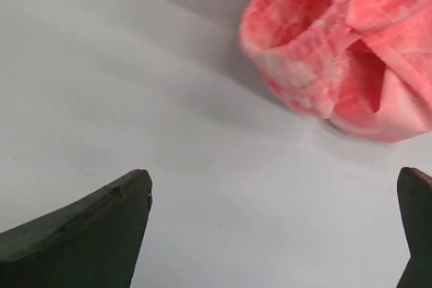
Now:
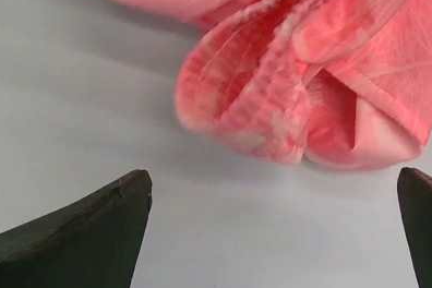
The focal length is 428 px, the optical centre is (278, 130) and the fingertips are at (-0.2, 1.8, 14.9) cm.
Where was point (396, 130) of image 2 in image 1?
[416, 103]
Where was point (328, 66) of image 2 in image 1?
[365, 37]
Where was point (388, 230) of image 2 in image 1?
[388, 200]
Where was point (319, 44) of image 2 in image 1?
[365, 12]
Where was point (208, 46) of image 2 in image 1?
out of view
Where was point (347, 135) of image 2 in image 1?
[371, 102]
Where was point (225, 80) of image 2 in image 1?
[280, 25]
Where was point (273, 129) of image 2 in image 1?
[323, 70]
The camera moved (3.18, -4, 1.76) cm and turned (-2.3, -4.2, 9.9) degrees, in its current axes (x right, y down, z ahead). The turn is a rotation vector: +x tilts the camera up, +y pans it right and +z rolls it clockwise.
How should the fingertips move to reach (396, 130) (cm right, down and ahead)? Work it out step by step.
In image 1: (416, 103)
Lens distortion: small
Without the rotation = (416, 103) rotated by (2.3, 4.2, -9.9) degrees = (444, 58)
Parallax in y = 58 - 130 = -72 px
Pixels from centre = 58 - 130 = -72 px
Depth = (focal length * move down - pixels from centre * move ahead) / parallax = (428 * (-4) - (-72) * 1.76) / (-72) = (-1712 - (-126.72)) / (-72) = -1585.28 / (-72) = 22.0 cm
Right of the camera = (x - centre x) * depth / focal length = (396 - 278) * 22.0 / 428 = 6.1 cm
Down from the camera = (y - centre y) * depth / focal length = (130 - 130) * 22.0 / 428 = 0.0 cm
Offset = (right, down, depth) - fingertips = (6.1, 0.0, 22.0) - (-0.2, 1.8, 14.9) = (6.3, -1.8, 7.1) cm
Between the fingers? no
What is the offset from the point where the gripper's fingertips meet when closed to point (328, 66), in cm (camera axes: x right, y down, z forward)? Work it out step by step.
In image 1: (365, 37)
Lens distortion: small
Without the rotation = (365, 37) rotated by (2.3, 4.2, -9.9) degrees = (380, 0)
Parallax in y = 0 - 66 = -66 px
Pixels from centre = 0 - 130 = -130 px
Depth = (focal length * move down - pixels from centre * move ahead) / parallax = (428 * (-4) - (-130) * 1.76) / (-66) = (-1712 - (-228.8)) / (-66) = -1483.2 / (-66) = 22.5 cm
Right of the camera = (x - centre x) * depth / focal length = (328 - 278) * 22.5 / 428 = 2.6 cm
Down from the camera = (y - centre y) * depth / focal length = (66 - 130) * 22.5 / 428 = -3.4 cm
Offset = (right, down, depth) - fingertips = (2.6, -3.4, 22.5) - (-0.2, 1.8, 14.9) = (2.8, -5.2, 7.6) cm
Between the fingers? no
